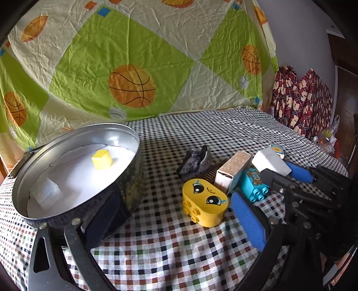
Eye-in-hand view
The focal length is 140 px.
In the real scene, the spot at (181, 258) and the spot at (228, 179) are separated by 4.4 inches, point to point.
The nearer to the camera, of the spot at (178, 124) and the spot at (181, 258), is the spot at (181, 258).
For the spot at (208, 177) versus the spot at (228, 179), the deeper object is the spot at (208, 177).
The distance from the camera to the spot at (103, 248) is 4.7 inches.
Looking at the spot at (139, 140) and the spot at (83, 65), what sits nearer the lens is the spot at (139, 140).
